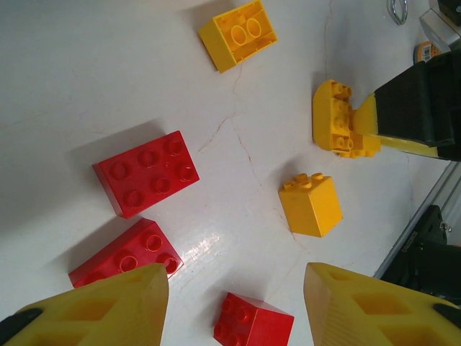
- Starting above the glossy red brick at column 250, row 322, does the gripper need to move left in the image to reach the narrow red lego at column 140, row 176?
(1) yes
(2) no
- (1)
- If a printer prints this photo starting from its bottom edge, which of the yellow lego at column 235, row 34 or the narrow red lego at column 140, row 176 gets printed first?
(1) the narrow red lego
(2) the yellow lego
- (1)
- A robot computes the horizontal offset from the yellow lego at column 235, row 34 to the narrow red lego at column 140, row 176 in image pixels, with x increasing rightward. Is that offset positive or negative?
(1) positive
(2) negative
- (2)
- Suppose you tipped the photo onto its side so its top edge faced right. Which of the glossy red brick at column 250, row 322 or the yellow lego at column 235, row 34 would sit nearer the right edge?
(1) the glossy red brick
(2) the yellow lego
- (2)
